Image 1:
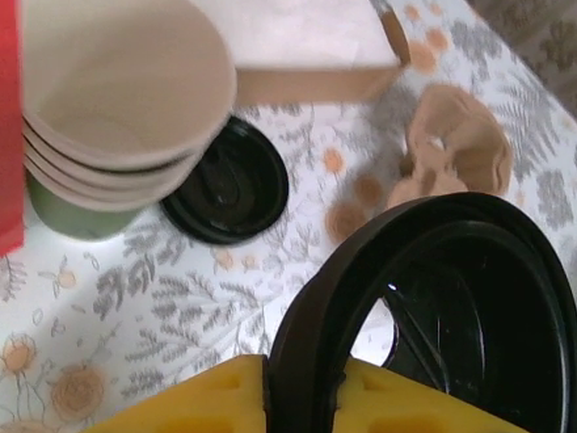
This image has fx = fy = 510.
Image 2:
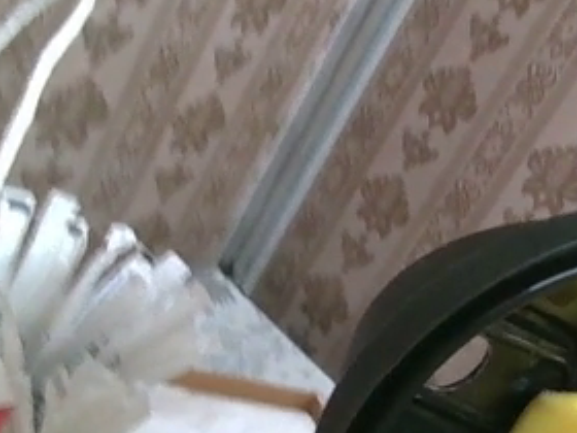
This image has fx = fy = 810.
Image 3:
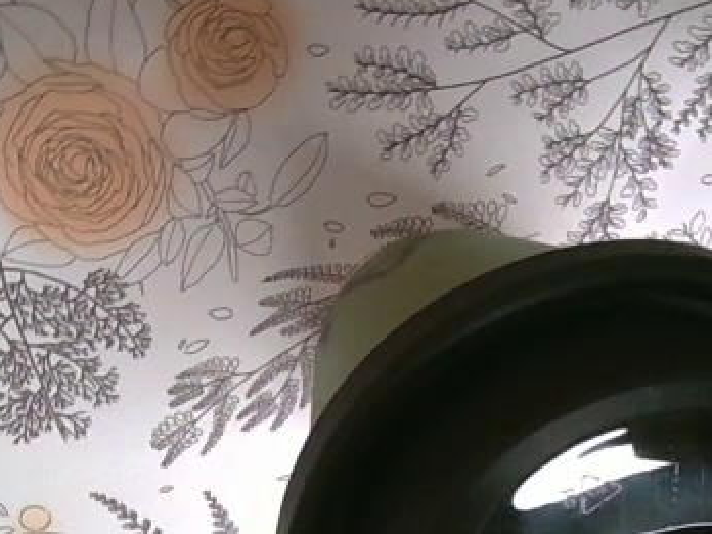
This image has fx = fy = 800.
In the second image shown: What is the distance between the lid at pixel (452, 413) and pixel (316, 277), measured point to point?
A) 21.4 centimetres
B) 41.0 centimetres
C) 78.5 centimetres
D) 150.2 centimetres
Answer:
C)
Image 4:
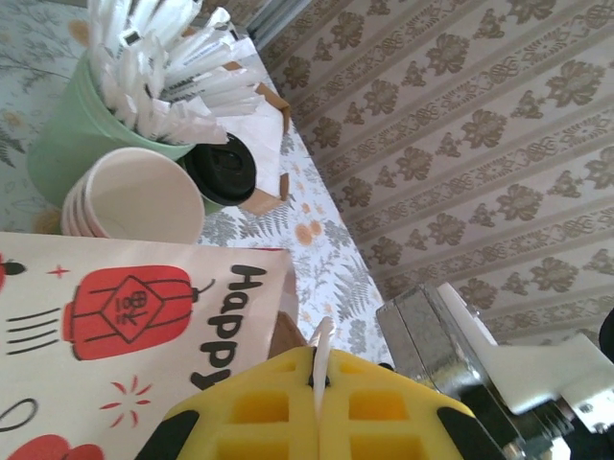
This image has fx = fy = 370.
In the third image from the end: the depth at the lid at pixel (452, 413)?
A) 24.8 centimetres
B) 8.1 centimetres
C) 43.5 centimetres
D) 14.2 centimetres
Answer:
D)
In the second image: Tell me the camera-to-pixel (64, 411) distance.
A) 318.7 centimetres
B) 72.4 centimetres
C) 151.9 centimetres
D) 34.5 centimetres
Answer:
D)
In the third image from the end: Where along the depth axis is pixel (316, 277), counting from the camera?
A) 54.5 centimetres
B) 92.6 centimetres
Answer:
B)
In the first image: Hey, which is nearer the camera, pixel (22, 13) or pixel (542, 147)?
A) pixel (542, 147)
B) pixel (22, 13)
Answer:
B)
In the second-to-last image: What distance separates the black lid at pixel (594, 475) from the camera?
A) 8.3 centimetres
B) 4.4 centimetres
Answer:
A)
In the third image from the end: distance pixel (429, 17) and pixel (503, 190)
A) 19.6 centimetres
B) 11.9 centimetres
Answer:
A)
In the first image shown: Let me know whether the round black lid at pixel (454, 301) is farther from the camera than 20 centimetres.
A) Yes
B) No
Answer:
B)
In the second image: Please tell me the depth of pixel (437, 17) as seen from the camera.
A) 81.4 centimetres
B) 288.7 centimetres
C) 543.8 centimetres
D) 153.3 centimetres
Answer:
A)
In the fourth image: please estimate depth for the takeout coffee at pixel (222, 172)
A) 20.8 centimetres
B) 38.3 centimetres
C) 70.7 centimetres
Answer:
B)
